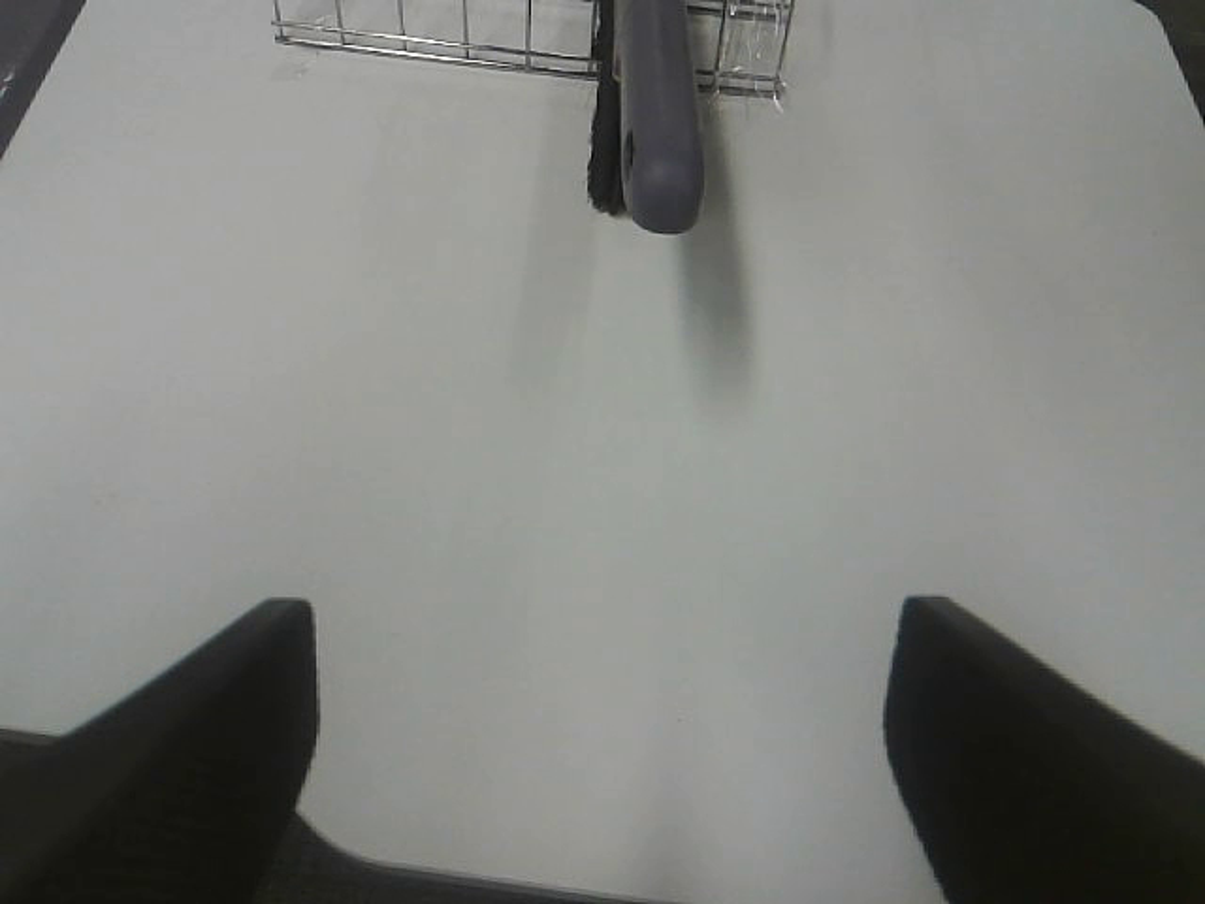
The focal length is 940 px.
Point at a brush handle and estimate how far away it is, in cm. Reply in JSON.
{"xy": [654, 70], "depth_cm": 32.7}
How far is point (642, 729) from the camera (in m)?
0.333
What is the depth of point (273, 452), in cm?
38.9
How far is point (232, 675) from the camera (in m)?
0.095
